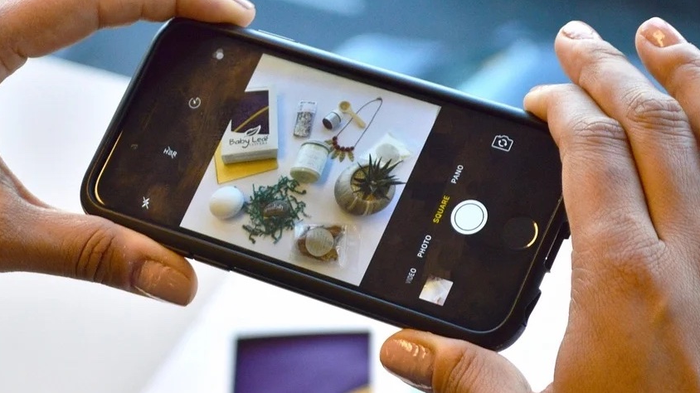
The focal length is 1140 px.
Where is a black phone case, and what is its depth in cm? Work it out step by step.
Pixel: (303, 278)
Edges: (111, 121), (541, 283)
Size in pixels = sqrt((541 - 111)^2 + (283 - 121)^2) = 460 px
Actual size: about 13.3 cm
Distance from the camera = focal length * actual size / size in pixels = 1140 * 13.3 / 460 = 33.0 cm
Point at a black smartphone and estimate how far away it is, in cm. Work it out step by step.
Pixel: (337, 181)
Edges: (116, 113), (557, 245)
Size in pixels = sqrt((557 - 116)^2 + (245 - 113)^2) = 460 px
Actual size: about 13.7 cm
Distance from the camera = focal length * actual size / size in pixels = 1140 * 13.7 / 460 = 34.0 cm
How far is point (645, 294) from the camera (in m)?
0.291
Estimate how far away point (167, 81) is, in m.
0.350
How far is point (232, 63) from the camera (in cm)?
35.0
